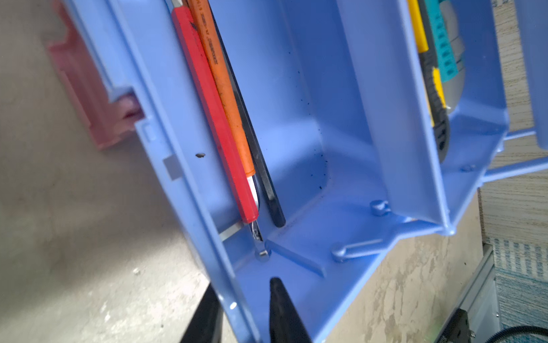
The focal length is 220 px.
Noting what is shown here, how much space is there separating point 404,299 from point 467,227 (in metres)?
0.25

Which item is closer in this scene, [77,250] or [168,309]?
[77,250]

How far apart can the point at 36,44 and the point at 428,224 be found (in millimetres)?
204

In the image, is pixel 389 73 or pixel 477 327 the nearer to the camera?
pixel 389 73

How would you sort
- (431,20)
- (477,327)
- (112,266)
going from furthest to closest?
(477,327) → (431,20) → (112,266)

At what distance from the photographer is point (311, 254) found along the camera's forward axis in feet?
0.47

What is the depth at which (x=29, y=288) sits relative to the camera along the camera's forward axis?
9.1 centimetres

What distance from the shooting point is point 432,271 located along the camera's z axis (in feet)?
1.21

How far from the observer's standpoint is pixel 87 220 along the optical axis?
4.10 inches

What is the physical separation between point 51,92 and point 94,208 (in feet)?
0.19

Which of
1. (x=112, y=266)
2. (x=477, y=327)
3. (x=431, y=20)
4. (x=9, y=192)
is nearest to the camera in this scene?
(x=9, y=192)

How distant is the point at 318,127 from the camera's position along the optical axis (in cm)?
18.2

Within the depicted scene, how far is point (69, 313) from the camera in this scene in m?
0.10

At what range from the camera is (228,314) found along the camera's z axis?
7.6 cm

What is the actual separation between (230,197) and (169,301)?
0.225 feet

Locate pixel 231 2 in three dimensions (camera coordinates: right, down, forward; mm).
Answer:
(-28, -102, 139)

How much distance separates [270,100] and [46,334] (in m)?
0.17

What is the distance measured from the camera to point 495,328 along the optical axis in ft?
1.82

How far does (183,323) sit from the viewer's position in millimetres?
136

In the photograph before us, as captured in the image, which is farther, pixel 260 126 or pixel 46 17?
pixel 260 126

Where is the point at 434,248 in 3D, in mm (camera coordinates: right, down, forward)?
(238, 108, 376)

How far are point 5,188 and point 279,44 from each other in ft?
0.55

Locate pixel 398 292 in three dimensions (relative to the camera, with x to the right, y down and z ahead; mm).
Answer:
(152, 140, 306)
